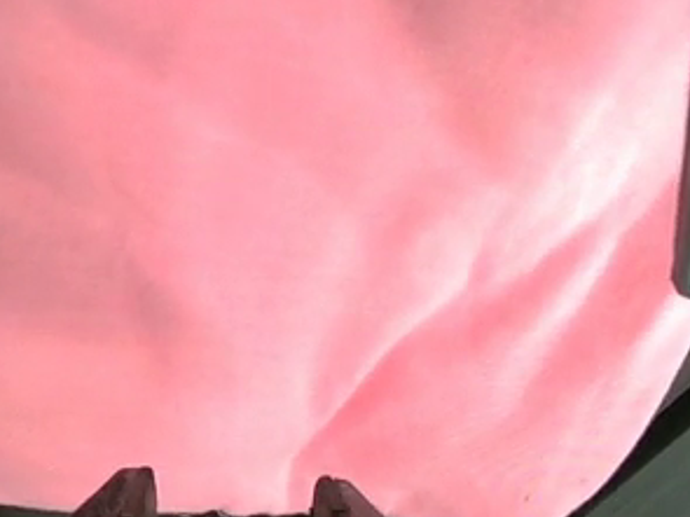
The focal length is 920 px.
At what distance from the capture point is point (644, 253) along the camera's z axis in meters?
0.225

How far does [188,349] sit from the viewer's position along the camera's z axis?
0.639ft

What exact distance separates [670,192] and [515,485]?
8.4cm

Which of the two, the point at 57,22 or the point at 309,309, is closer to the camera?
the point at 57,22

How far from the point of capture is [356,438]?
22.4cm

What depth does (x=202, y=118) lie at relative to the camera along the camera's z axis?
6.82 inches

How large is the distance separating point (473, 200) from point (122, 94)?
0.244ft

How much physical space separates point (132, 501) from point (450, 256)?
0.322ft

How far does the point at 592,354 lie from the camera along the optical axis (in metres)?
0.232

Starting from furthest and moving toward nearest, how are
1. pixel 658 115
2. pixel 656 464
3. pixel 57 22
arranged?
pixel 656 464 > pixel 658 115 > pixel 57 22

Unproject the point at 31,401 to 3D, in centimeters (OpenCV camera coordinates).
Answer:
(-6.8, 3.1, 19.0)

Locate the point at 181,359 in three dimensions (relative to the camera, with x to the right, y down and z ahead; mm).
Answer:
(-36, 22, 195)

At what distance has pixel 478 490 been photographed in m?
0.242

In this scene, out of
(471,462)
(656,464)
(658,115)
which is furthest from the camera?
(656,464)

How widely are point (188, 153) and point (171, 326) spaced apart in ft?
0.125

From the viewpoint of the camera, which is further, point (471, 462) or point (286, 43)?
point (471, 462)

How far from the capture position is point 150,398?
19.8 cm

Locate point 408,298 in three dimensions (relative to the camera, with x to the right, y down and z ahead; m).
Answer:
(0.013, 0.009, 0.204)

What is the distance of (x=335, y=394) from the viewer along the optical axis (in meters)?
0.213

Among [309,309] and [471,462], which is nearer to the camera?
[309,309]

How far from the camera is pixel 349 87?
17.8cm

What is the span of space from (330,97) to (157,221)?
0.041m

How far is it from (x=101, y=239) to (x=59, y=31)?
0.134 ft
